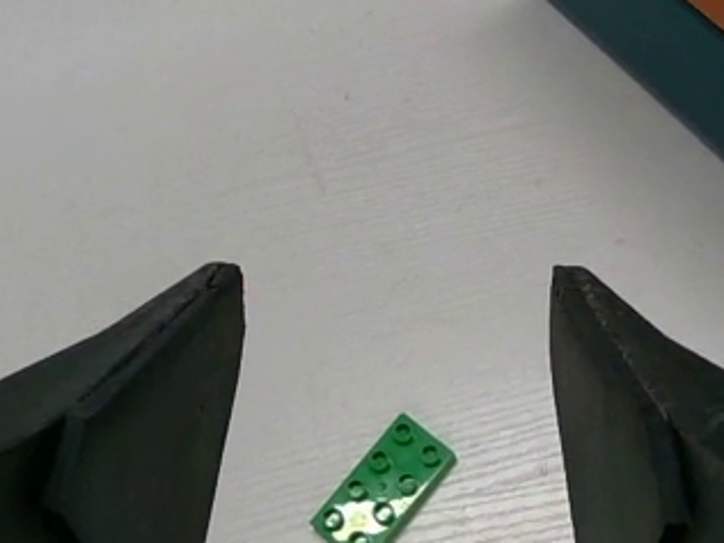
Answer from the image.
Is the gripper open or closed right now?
It's open.

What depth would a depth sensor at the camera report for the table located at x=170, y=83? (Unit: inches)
about 21.9 in

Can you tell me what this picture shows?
Two dark gripper fingers reach over a pale, wood-grained surface with a green studded toy brick on it, and part of a dark teal object shows in the top right corner.

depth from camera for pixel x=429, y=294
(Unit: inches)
about 18.0 in

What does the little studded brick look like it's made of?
Shiny plastic.

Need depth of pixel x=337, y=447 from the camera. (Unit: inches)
about 16.9 in

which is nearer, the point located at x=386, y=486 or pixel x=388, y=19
the point located at x=386, y=486

